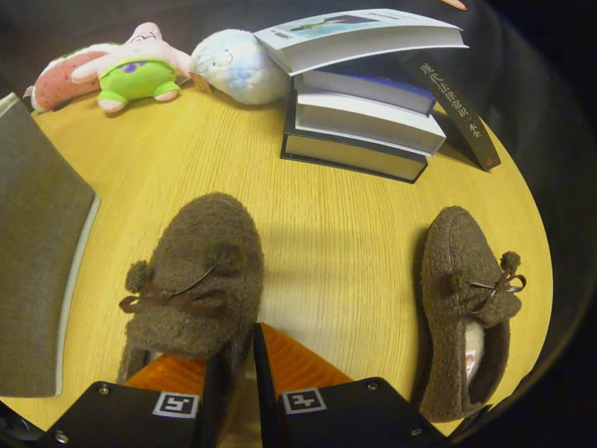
1. What's the depth of the wooden table at (338, 225) in this frame (millimeters)? Answer in JSON.
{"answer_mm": 249}
2. I need the actual distance from the brown fuzzy shoe at (198, 278) to the wooden table at (338, 225), not the on-screen one. I need it in millimeters. Answer in JSON.
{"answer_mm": 162}
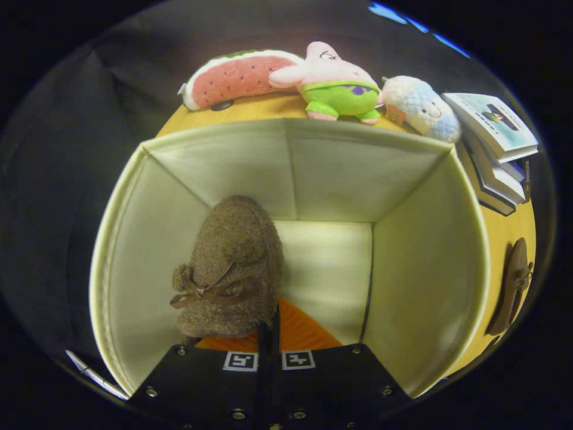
3. What's the depth of the watermelon slice at (236, 77) in this frame (millimeters)? Answer in JSON.
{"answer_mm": 283}
4. I need the actual distance from the watermelon slice at (236, 77) to the point at (199, 201), not the on-screen one. I need it in millimeters. Answer in JSON.
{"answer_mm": 311}
